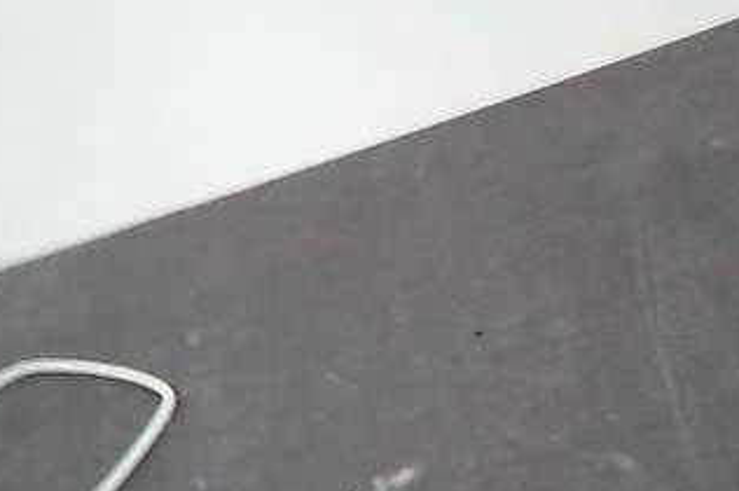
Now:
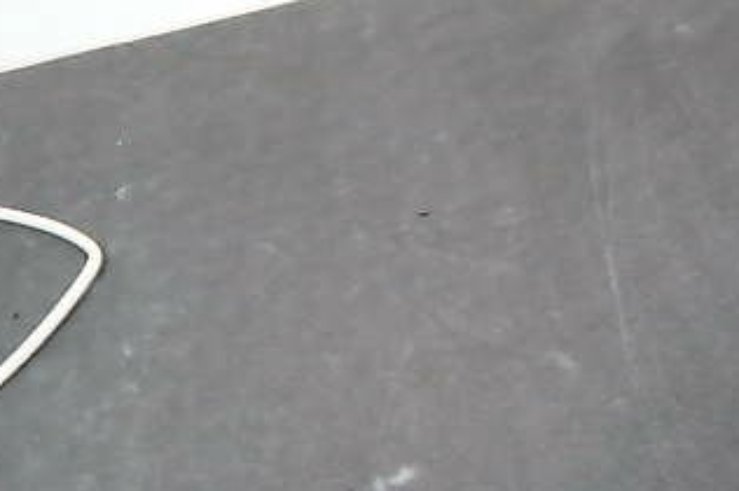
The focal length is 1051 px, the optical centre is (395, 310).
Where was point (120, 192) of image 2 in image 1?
[192, 339]
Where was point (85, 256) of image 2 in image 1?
[160, 398]
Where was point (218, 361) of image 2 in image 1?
[287, 487]
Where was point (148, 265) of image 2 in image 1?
[218, 403]
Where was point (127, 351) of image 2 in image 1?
[201, 485]
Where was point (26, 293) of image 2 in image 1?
[106, 438]
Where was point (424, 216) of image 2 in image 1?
[479, 336]
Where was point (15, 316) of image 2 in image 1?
[95, 460]
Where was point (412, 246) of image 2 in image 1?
[469, 365]
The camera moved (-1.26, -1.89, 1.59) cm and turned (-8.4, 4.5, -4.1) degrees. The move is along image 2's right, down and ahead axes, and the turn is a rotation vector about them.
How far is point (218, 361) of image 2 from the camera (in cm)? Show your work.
In image 1: (287, 487)
Lens distortion: small
Corrected for the turn = (287, 487) rotated by (8.4, -4.5, 4.1) degrees = (198, 321)
Parallax in y = 321 - 361 = -40 px
Pixels from centre = 321 - 310 = 11 px
Depth = (focal length * move down - pixels from centre * move ahead) / parallax = (1051 * (-1.89) - 11 * 1.59) / (-40) = (-1986.39 - 17.49) / (-40) = -2003.88 / (-40) = 50.1 cm
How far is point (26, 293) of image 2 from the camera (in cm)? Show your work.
In image 1: (106, 438)
Lens distortion: small
Corrected for the turn = (106, 438) rotated by (8.4, -4.5, 4.1) degrees = (14, 260)
Parallax in y = 260 - 293 = -33 px
Pixels from centre = 260 - 310 = -50 px
Depth = (focal length * move down - pixels from centre * move ahead) / parallax = (1051 * (-1.89) - (-50) * 1.59) / (-33) = (-1986.39 - (-79.5)) / (-33) = -1906.89 / (-33) = 57.8 cm
